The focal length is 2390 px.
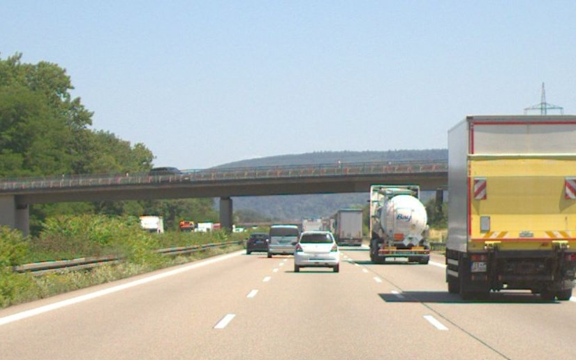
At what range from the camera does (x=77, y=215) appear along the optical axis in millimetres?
79852

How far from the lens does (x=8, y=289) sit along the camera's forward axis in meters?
44.9

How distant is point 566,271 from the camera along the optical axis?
50564mm

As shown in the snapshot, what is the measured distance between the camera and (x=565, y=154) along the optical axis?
4980 centimetres

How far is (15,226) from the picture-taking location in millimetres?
52141

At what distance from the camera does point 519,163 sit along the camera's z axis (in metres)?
49.8
